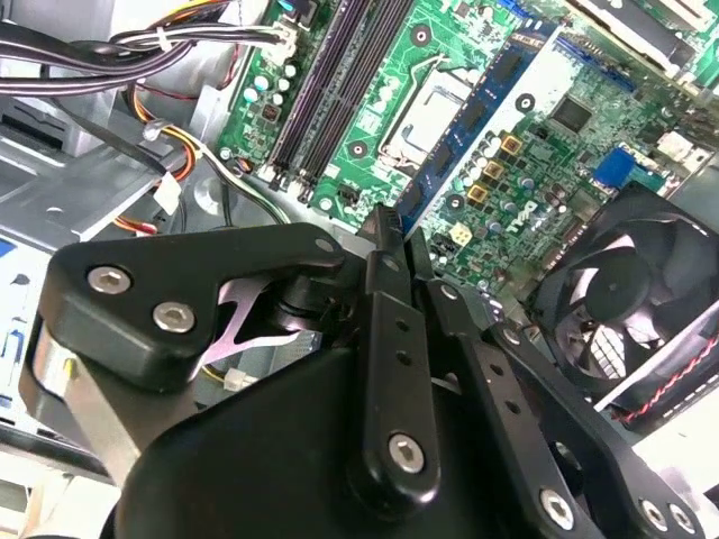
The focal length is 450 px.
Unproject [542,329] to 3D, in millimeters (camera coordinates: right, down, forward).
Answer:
(109, 37, 262)

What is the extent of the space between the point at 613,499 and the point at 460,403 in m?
0.032

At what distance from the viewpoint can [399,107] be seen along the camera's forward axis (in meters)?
0.270

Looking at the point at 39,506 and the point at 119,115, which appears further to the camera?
the point at 39,506

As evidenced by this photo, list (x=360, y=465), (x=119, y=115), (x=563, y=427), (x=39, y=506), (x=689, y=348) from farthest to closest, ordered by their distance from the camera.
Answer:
(x=39, y=506) > (x=119, y=115) > (x=689, y=348) > (x=563, y=427) > (x=360, y=465)

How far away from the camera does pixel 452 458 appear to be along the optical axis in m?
0.075

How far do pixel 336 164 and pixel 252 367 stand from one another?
0.147 meters

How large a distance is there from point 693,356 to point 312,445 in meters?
0.179

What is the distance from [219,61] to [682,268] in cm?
27.4

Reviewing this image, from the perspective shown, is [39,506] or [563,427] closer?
[563,427]

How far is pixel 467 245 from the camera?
31.8 cm

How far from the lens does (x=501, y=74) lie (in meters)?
0.144

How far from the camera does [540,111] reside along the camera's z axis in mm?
270

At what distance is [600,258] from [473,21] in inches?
5.88

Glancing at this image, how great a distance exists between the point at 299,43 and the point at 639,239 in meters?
0.211

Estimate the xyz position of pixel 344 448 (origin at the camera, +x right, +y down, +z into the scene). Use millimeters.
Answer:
(-2, 28, 68)

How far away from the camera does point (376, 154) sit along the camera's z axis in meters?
0.286

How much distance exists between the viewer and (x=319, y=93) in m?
0.262

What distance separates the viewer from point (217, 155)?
0.941 ft

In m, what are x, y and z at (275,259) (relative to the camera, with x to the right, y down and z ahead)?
(-0.018, -0.002, 0.099)

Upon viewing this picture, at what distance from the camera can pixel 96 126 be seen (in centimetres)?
21.4

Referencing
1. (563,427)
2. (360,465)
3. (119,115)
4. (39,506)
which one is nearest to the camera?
(360,465)

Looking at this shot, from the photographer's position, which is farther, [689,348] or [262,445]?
[689,348]
